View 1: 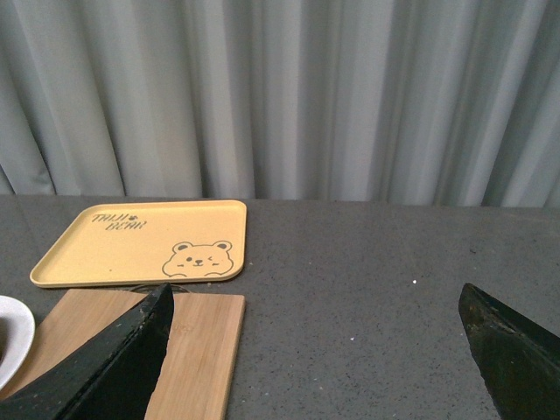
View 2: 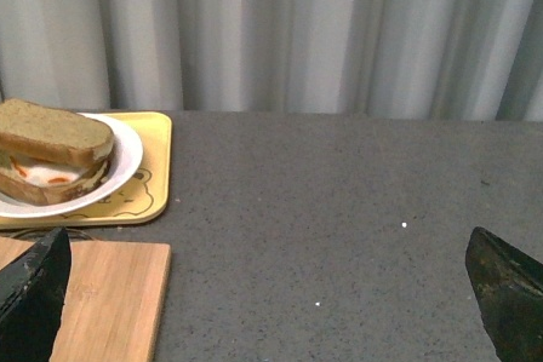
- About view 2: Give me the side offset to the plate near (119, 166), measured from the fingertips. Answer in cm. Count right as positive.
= -11.8
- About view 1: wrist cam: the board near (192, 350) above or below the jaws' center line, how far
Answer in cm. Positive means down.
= 23.7
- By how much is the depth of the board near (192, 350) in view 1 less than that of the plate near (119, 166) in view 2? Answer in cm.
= 16.5
